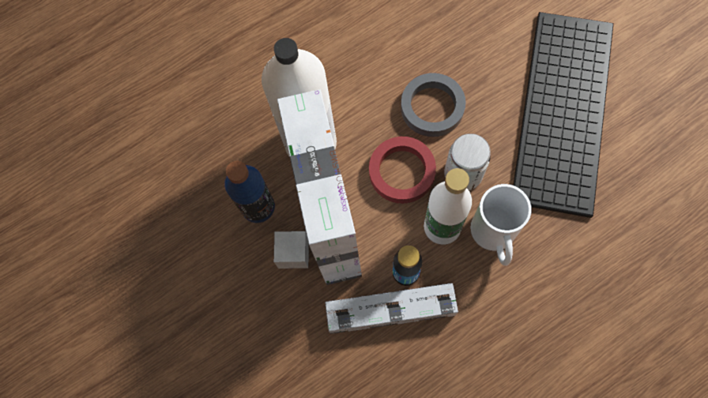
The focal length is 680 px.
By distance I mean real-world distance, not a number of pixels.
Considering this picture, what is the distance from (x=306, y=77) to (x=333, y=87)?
0.952 ft

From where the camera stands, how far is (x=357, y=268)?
1.008m

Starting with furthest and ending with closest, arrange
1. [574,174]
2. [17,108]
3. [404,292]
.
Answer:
1. [17,108]
2. [574,174]
3. [404,292]

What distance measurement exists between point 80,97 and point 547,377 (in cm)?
91.1

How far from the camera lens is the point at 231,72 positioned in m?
1.198

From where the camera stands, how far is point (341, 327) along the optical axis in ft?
3.332

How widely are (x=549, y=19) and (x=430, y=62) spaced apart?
0.222 meters

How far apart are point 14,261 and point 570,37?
3.308 feet

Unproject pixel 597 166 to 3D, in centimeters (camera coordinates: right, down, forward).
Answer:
(39.7, -5.3, 110.2)

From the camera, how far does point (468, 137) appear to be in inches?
40.61

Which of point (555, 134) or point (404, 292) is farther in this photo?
point (555, 134)

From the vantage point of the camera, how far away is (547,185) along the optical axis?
3.584 ft

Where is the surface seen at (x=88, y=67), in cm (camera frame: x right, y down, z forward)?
(-47.6, -23.5, 121.3)

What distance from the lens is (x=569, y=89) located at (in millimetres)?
1142

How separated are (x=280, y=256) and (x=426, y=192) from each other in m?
0.259

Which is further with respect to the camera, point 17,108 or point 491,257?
point 17,108

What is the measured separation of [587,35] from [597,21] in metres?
0.037

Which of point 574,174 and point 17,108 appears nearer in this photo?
point 574,174

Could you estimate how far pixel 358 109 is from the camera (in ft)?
3.825

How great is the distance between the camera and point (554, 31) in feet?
3.860

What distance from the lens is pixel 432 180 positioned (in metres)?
1.096

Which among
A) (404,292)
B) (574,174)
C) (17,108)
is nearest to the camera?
(404,292)

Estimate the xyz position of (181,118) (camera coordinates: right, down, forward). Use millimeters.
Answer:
(-299, -139, 1174)
